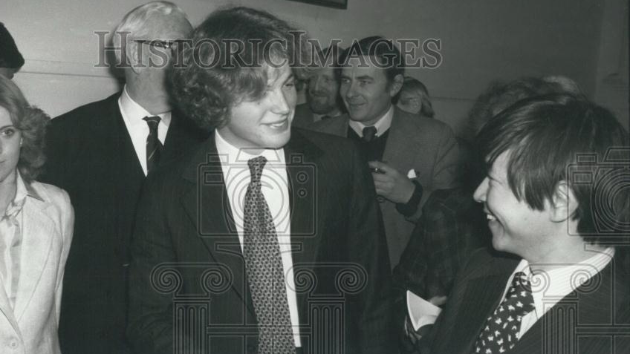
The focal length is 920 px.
Q: Find the distance between the man's eyeglasses at x=162, y=44 and the dark haired man in foreground at x=257, y=260. Answer in a sentence.
A: Measured in 3D, the distance from the man's eyeglasses at x=162, y=44 to the dark haired man in foreground at x=257, y=260 is 61 centimetres.
Q: What distance is the man's eyeglasses at x=162, y=44 from the camera at? Answer in a sentence.
A: Along the camera's viewing axis, the man's eyeglasses at x=162, y=44 is 220 centimetres out.
Q: what is distance of the elderly man with white hair at x=102, y=242 to the camera
Answer in a sentence.
A: The camera is separated from the elderly man with white hair at x=102, y=242 by 218 centimetres.
Q: How far away does the dark haired man in foreground at x=257, y=260 sit from the point where this was shot? Answer in a sentence.
A: The dark haired man in foreground at x=257, y=260 is at a depth of 194 centimetres.
Q: Judging from the image, how far is the spot at pixel x=229, y=305 from the spot at pixel x=225, y=330? Answer in a sentence.
A: The straight-line distance between the spot at pixel x=229, y=305 and the spot at pixel x=225, y=330 is 5 centimetres.
